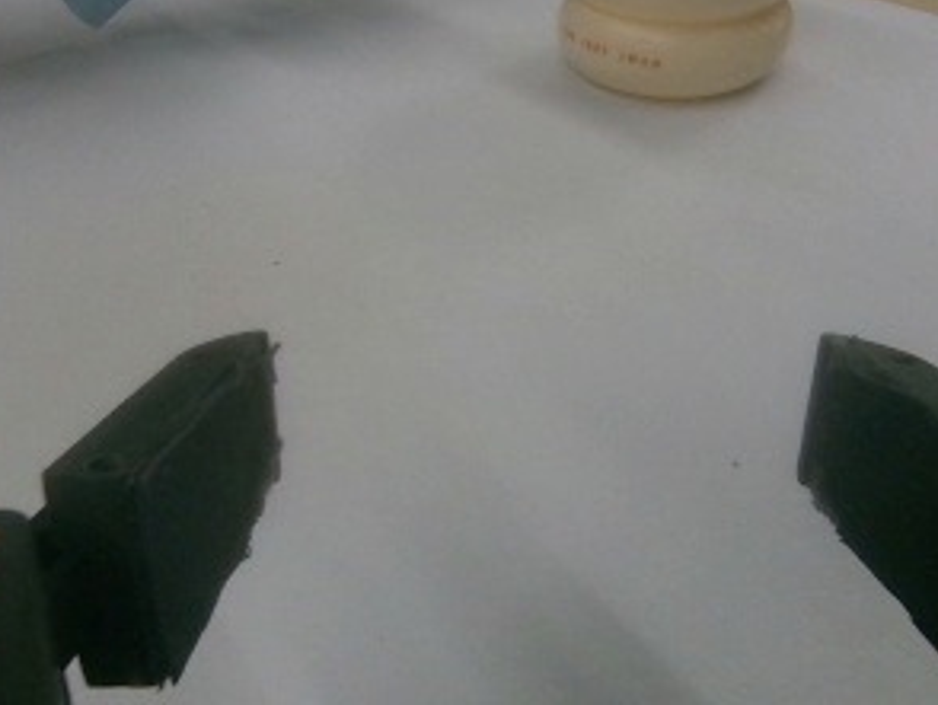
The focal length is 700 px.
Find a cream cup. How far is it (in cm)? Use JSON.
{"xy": [681, 20], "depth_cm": 27.5}
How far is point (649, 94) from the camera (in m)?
0.30
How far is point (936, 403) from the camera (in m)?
0.08
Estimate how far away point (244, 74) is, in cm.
34.1
